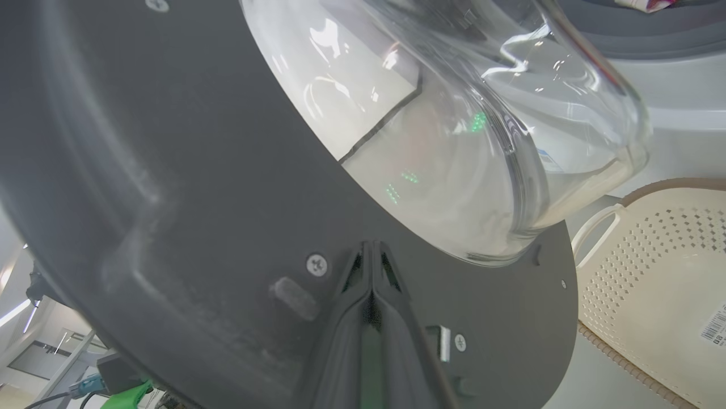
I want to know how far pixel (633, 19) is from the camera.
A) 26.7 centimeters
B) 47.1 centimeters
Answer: A
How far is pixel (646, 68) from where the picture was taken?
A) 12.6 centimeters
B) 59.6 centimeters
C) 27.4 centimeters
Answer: C
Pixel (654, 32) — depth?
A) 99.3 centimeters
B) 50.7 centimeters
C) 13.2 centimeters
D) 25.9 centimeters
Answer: D
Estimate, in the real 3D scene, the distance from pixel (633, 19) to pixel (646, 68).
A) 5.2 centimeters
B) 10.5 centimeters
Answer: A
